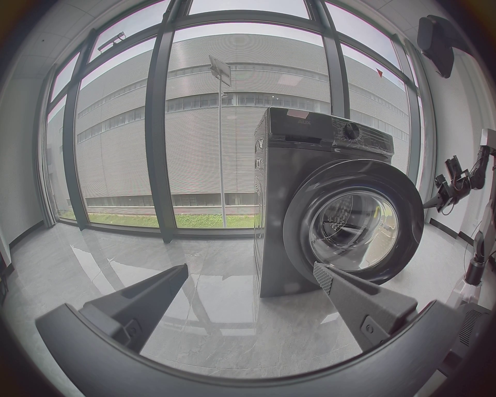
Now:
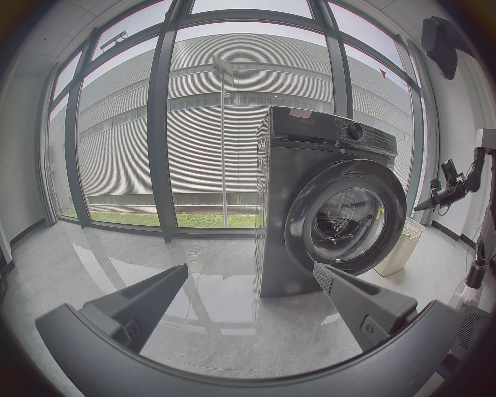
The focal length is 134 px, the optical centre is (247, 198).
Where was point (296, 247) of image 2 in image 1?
[296, 247]
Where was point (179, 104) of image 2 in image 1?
[176, 105]
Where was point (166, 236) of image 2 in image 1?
[165, 237]
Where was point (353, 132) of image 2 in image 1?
[349, 132]
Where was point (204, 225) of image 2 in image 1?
[203, 226]
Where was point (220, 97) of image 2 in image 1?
[217, 98]
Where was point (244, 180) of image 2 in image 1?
[243, 181]
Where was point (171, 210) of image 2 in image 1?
[170, 211]
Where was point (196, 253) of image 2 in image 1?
[195, 254]
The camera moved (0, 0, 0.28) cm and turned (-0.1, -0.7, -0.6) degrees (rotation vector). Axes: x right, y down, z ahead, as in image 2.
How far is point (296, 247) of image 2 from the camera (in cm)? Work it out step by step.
Match in image 1: (296, 247)
Lens distortion: small
Without the rotation = (296, 247) rotated by (0.1, 0.7, 0.6) degrees = (297, 247)
Shift in x = 297 - 296 = 1 px, too small to triangulate
Depth ~ 43.8 cm
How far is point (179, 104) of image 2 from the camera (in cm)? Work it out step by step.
Match in image 1: (176, 105)
Lens distortion: too large to triangulate
Depth ~ 84.4 cm
